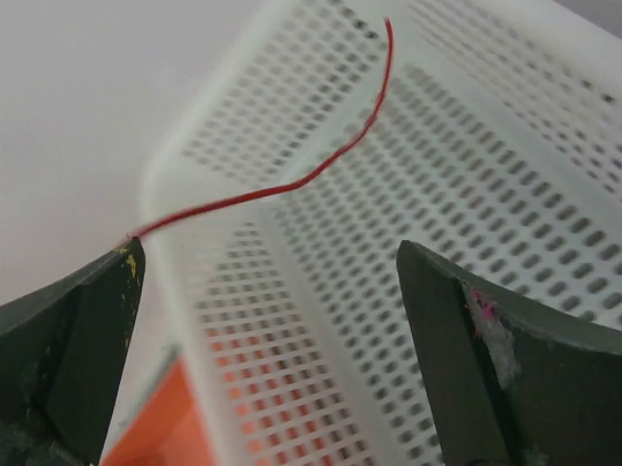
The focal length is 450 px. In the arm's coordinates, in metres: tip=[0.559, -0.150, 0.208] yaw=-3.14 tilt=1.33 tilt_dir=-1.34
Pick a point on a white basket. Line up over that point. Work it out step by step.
White basket: at (503, 159)
Going straight down, the gripper lands at: (471, 303)
Offset right in the image ~ 0.034 m
Offset up in the image ~ 0.084 m
Image right, in the arm's axes = (cos(yaw), sin(yaw)) = (cos(-3.14), sin(-3.14)) = (-1.000, -0.002)
Image up, in the arm's axes = (-sin(yaw), cos(yaw)) = (0.002, -1.000)
Move = offset right * image right + offset up * image up = 0.034 * (-1.000, -0.002) + 0.084 * (0.002, -1.000) = (-0.034, -0.084) m
Target = tip + move = (0.559, -0.150) + (-0.034, -0.084) = (0.525, -0.234) m
Length of the move = sqrt((-0.034)**2 + (-0.084)**2) = 0.091 m
Lined up before the move (within 0.02 m)? 0.091 >= 0.02, so no
